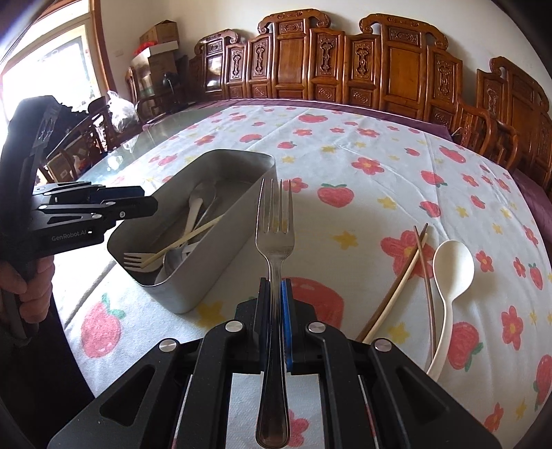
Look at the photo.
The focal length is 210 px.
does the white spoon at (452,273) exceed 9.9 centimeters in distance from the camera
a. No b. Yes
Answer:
b
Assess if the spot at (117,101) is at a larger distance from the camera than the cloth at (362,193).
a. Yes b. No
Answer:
a
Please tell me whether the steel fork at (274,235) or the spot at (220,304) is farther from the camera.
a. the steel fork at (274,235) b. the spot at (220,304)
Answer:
b
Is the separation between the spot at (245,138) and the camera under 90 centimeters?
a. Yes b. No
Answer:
a
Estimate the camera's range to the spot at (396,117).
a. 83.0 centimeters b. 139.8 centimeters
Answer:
a
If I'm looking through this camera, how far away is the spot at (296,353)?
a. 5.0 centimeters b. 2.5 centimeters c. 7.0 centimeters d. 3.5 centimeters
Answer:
c
